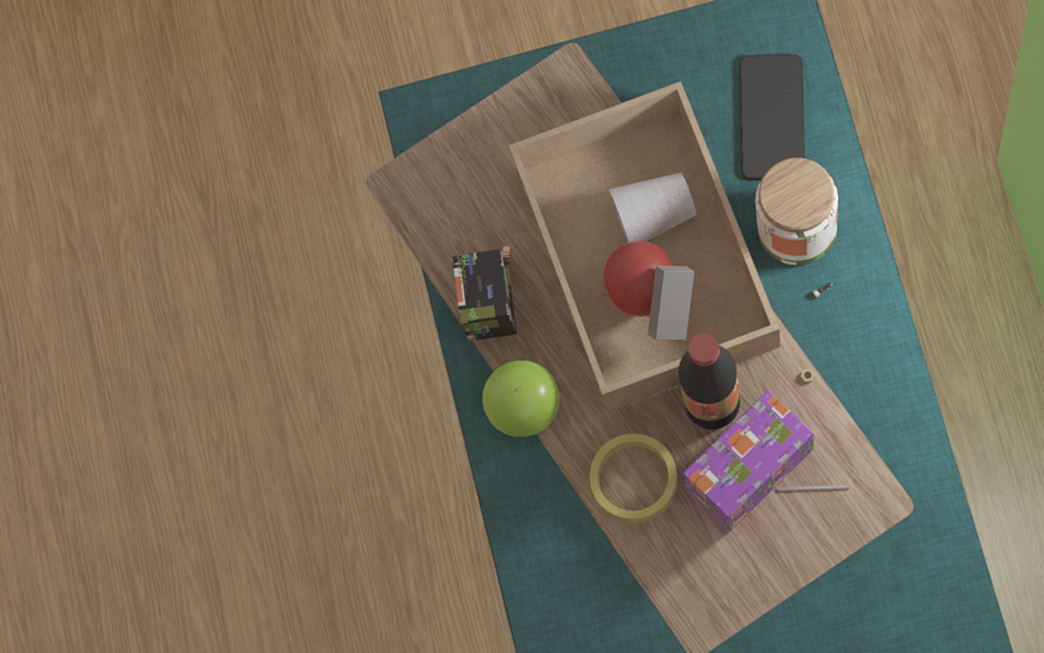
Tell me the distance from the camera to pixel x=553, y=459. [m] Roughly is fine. 2.9 metres
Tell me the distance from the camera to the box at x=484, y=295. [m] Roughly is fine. 2.8 metres
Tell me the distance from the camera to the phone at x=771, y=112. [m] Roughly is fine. 2.9 metres
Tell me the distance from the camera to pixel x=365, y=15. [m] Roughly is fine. 4.0 metres
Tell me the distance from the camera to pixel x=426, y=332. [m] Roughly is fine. 3.8 metres
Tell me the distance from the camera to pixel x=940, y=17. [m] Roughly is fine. 3.9 metres
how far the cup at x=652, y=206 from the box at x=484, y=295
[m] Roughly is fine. 0.2 metres
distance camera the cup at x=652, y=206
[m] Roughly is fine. 2.9 metres
